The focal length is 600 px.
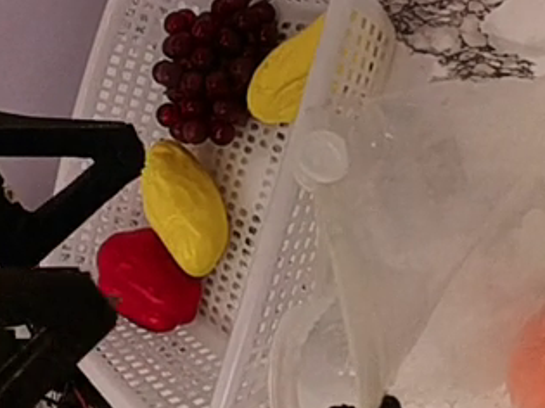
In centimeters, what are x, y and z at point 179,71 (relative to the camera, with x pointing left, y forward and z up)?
(7.5, 45.9, 10.2)

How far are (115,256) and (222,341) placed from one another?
0.364 ft

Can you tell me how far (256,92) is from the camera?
1.364ft

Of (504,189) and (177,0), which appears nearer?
(504,189)

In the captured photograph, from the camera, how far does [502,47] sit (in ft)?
1.100

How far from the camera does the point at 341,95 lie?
0.341m

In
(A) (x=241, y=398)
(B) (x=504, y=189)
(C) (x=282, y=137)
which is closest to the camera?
(B) (x=504, y=189)

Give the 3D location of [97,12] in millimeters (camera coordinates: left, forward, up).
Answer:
(243, 764, 253)

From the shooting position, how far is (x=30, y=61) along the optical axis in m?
0.729

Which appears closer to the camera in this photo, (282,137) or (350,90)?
(350,90)

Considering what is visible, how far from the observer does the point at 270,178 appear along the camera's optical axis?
18.14 inches

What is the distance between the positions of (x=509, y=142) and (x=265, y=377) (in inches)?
8.46

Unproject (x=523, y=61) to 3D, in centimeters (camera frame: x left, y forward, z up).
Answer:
(-14.9, 32.5, 8.3)

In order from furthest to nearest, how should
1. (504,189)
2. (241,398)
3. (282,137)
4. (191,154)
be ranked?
1. (191,154)
2. (282,137)
3. (241,398)
4. (504,189)

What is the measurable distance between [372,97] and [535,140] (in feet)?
0.363

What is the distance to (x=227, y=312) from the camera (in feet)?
1.568

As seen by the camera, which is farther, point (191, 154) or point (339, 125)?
point (191, 154)

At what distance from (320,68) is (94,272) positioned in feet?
1.083

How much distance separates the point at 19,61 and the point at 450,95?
0.585m

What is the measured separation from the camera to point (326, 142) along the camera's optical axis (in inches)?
13.19

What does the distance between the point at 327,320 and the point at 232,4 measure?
25.1 cm

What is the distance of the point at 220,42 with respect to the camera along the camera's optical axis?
446 mm

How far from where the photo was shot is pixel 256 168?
472 mm
